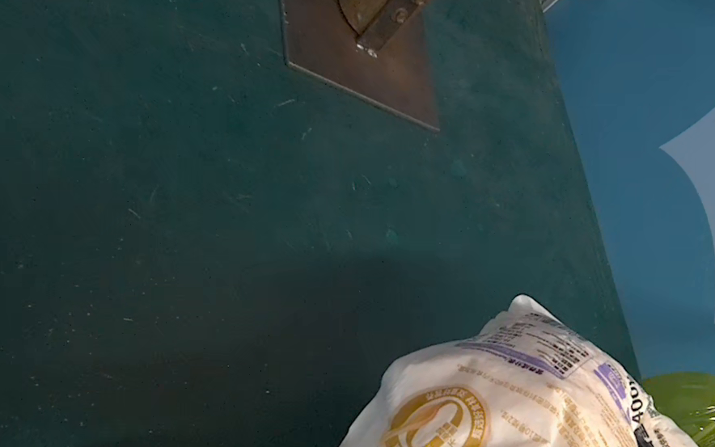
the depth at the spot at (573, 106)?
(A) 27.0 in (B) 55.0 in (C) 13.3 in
(A)

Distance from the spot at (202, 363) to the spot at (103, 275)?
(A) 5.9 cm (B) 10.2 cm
(A)

